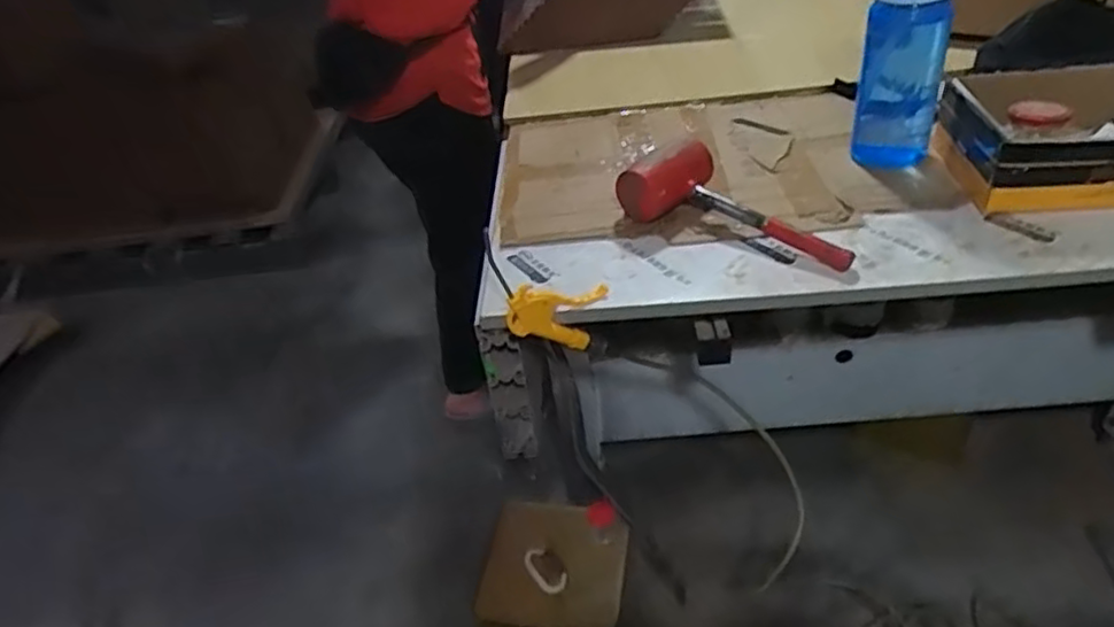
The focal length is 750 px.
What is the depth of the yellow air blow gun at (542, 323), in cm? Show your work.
Opposite edges: (507, 299), (603, 298)
True size ≈ 11.3 cm
Size in pixels = √((603 - 507)² + (299 - 298)²) = 96 px
Depth = focal length · true size / size in pixels = 750 · 11.3 / 96 = 88.3 cm
